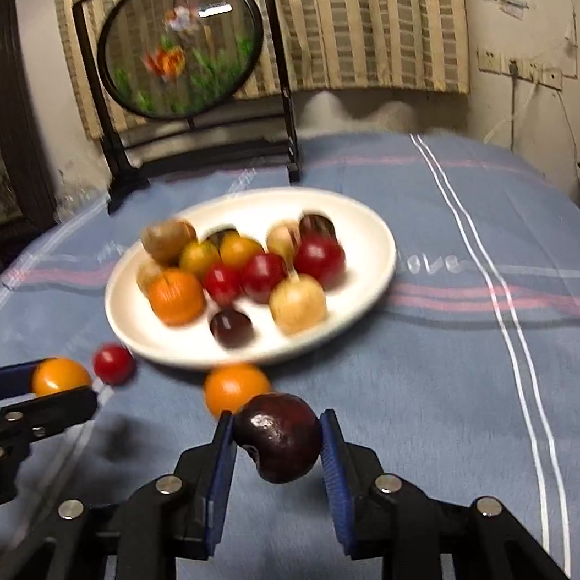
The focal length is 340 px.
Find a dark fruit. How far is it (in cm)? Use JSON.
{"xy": [277, 428], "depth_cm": 10.4}
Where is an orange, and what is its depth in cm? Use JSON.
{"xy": [230, 387], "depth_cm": 18.4}
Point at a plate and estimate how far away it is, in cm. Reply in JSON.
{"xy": [365, 237], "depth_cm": 29.3}
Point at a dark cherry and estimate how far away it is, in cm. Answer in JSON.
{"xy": [313, 223], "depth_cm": 28.3}
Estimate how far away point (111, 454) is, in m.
0.20
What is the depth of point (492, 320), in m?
0.22
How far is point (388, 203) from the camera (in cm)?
36.6
